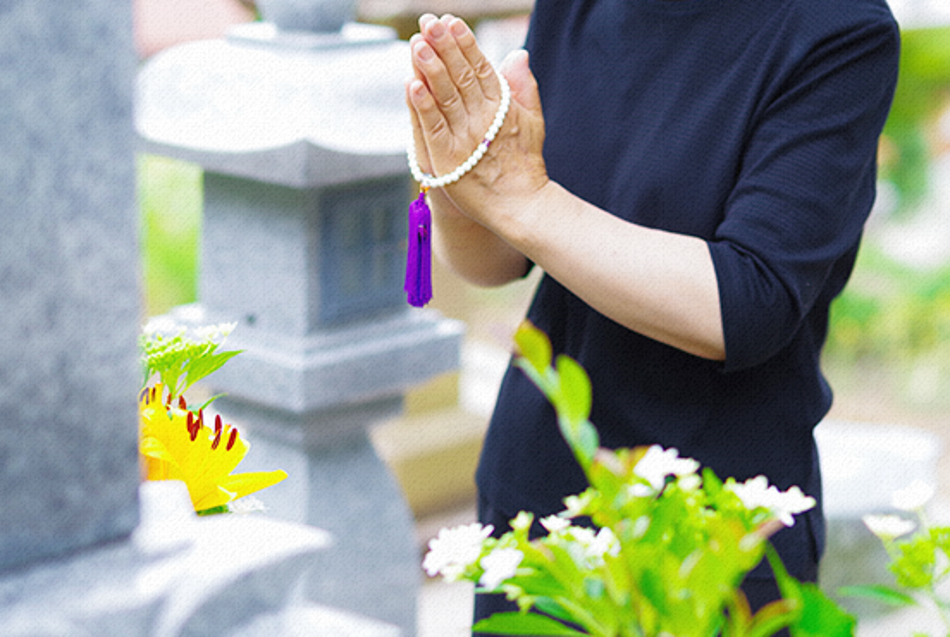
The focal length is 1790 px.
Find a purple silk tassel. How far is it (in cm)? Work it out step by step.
Position in the image: (419, 253)
Opposite edges: (419, 307), (424, 190)
Size in pixels = sqrt((424 - 419)^2 + (307 - 190)^2) = 117 px
Real size: about 10.0 cm
Depth = focal length * real size / size in pixels = 1790 * 10.0 / 117 = 153.0 cm
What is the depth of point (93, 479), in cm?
103.6
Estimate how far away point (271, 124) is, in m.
2.012
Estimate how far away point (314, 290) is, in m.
2.139
